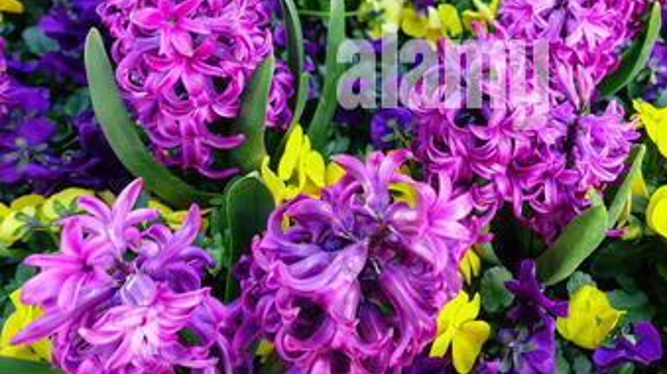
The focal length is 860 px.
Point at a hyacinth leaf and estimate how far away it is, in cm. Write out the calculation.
Location: (128, 132)
Edges: (87, 36), (178, 207)
Span in pixels = √((178 − 87)² + (207 − 36)²) = 194 px
True span ≈ 7.7 cm
Depth = focal length × true span / span in pixels = 860 × 7.7 / 194 = 34.1 cm
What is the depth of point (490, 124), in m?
0.283
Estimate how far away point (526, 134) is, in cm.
28.8
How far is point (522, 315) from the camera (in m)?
0.320
